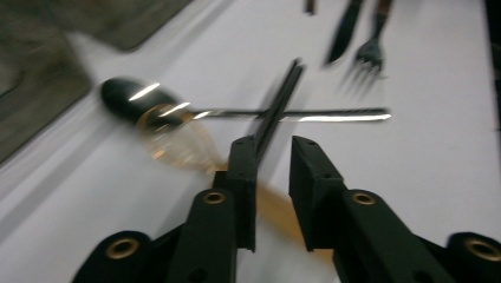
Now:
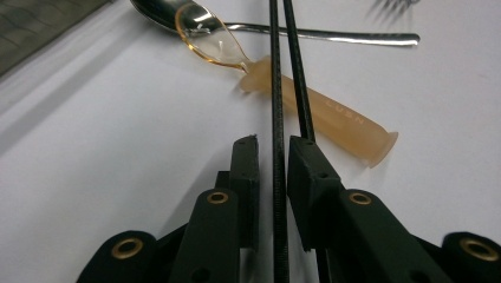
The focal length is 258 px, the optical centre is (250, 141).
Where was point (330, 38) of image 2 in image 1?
[304, 118]
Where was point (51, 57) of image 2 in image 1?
[16, 165]
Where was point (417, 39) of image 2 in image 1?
[388, 113]
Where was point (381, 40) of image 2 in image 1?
[352, 117]
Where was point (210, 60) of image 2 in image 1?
[180, 158]
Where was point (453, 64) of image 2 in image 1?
[424, 137]
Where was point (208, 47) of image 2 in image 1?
[178, 144]
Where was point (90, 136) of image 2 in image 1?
[51, 257]
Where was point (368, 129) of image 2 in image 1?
hidden
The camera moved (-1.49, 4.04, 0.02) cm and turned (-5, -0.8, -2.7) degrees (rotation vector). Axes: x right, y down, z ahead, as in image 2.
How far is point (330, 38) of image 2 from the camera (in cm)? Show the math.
In image 1: (304, 118)
Lens distortion: small
Corrected for the turn = (304, 118) rotated by (5, 0.8, 2.7) degrees = (310, 98)
Parallax in y = 98 - 38 = 60 px
Pixels from centre = 98 - 141 = -43 px
Depth = (focal length * move down - pixels from centre * move ahead) / parallax = (258 * 4.04 - (-43) * 0.02) / 60 = (1042.32 - (-0.86)) / 60 = 1043.18 / 60 = 17.4 cm
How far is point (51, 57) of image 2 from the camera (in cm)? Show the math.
In image 1: (16, 165)
Lens distortion: small
Corrected for the turn = (16, 165) rotated by (5, 0.8, 2.7) degrees = (23, 131)
Parallax in y = 131 - 57 = 74 px
Pixels from centre = 131 - 141 = -10 px
Depth = (focal length * move down - pixels from centre * move ahead) / parallax = (258 * 4.04 - (-10) * 0.02) / 74 = (1042.32 - (-0.2)) / 74 = 1042.52 / 74 = 14.1 cm
